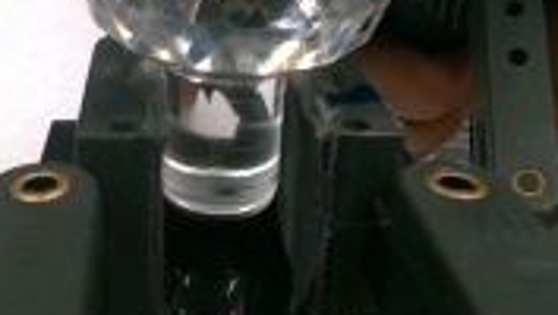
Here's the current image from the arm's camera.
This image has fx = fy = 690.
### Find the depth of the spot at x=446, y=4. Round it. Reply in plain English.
From where the picture was taken, the spot at x=446, y=4 is about 14 cm away.

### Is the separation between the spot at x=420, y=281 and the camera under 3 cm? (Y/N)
N

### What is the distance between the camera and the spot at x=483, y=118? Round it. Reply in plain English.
The spot at x=483, y=118 has a depth from the camera of 12 cm.

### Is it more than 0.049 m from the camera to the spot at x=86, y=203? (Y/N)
Y

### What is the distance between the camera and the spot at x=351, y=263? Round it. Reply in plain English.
The spot at x=351, y=263 sits 9 cm from the camera.

